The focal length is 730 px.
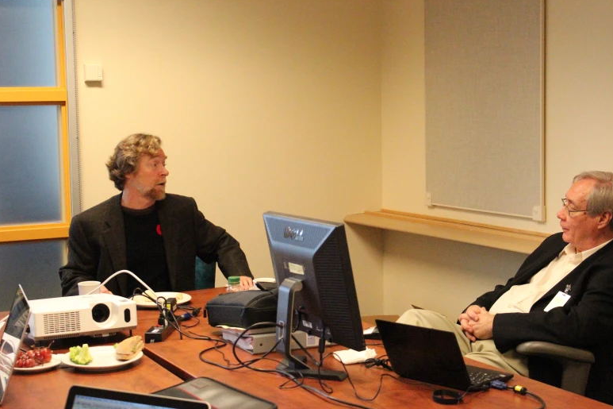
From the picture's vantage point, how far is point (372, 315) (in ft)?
17.5

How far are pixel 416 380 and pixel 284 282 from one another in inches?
18.1

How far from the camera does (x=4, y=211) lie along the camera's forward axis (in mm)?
4229

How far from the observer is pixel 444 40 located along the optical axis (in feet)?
15.1

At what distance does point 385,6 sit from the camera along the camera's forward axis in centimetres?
514

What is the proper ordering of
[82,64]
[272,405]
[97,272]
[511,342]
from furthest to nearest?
[82,64]
[97,272]
[511,342]
[272,405]

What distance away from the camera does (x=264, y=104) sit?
4827mm

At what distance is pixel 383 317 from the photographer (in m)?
5.14

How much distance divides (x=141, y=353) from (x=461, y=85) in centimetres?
289

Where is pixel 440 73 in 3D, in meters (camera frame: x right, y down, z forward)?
(0.85, -0.83, 4.63)

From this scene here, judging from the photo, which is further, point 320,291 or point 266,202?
point 266,202

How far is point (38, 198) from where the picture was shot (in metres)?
4.31

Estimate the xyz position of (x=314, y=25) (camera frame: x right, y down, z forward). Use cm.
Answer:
(5, -120, 495)

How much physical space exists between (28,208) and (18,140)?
1.31ft

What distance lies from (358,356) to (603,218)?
4.09 ft

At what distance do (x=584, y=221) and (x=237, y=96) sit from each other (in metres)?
2.53

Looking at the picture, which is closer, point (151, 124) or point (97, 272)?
point (97, 272)

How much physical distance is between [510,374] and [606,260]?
35.1 inches

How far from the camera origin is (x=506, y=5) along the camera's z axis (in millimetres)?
4106

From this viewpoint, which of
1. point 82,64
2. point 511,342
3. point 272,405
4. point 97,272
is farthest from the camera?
point 82,64

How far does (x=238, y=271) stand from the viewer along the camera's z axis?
11.5ft

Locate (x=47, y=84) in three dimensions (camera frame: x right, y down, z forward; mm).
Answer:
(-1499, -694, 4254)
